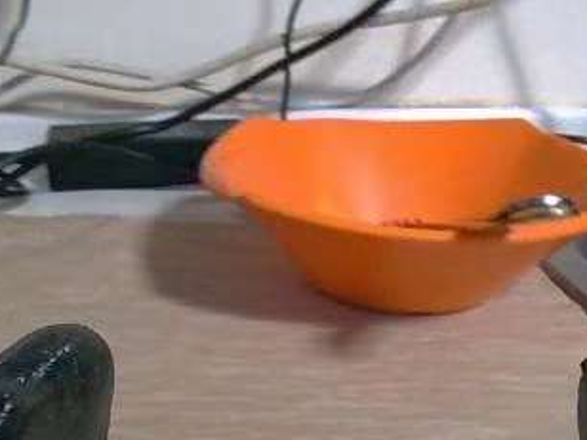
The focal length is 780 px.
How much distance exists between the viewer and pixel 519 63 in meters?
0.589

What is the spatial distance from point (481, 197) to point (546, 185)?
0.036 meters

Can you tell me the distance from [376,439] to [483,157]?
0.723 ft

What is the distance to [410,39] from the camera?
56.7 centimetres

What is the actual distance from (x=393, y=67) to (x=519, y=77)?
0.098 metres

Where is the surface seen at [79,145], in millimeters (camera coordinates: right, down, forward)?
(-131, -44, 478)

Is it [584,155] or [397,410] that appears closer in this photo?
[397,410]

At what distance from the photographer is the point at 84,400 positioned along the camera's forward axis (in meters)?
0.092

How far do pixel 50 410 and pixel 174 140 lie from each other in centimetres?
43.1

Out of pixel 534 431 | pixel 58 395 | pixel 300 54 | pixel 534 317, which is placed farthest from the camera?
pixel 300 54

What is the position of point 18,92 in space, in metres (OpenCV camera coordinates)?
(-0.184, -0.084, 0.527)

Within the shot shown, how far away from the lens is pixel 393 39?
1.855 ft

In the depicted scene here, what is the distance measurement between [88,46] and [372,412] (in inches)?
14.51

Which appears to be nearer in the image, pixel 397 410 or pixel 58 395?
pixel 58 395

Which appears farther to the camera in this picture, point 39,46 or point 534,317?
point 39,46

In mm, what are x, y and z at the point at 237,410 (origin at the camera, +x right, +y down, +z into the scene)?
(-19, 65, 258)

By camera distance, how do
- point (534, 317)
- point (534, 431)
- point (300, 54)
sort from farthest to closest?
point (300, 54) > point (534, 317) > point (534, 431)

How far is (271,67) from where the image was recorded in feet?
1.640

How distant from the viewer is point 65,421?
0.275 ft

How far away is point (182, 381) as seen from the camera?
0.274 m

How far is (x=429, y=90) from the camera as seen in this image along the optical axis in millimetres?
587

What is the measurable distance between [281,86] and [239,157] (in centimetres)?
16.4

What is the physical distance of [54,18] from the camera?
20.69 inches
